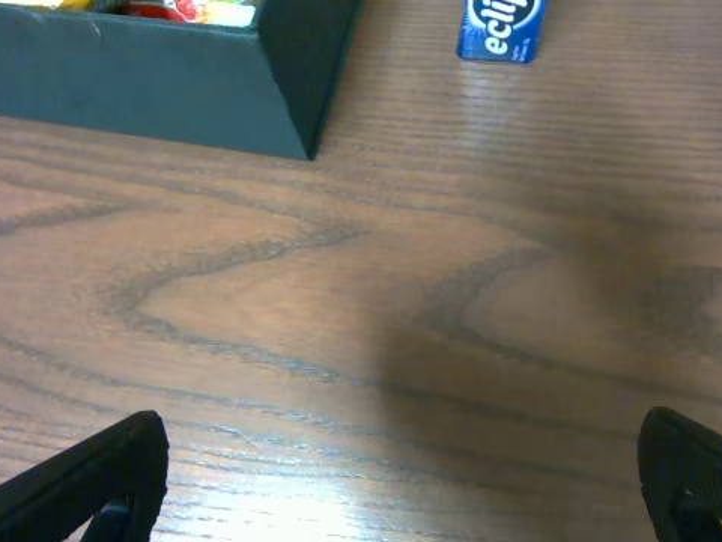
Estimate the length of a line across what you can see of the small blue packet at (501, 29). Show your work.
Actual size ≈ 3.5 cm
Edges: (462, 27), (538, 32)
Size in pixels = √((538 - 462)² + (32 - 27)²) = 76 px
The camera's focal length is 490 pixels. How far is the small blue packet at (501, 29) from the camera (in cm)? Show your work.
Distance = focal length · actual size / size in pixels = 490 · 3.5 / 76 = 22.6 cm
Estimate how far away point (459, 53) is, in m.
0.243
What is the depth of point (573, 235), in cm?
20.9
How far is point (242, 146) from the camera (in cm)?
22.8
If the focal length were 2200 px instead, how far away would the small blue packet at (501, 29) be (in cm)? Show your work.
Distance = focal length · actual size / size in pixels = 2200 · 3.5 / 76 = 101.3 cm
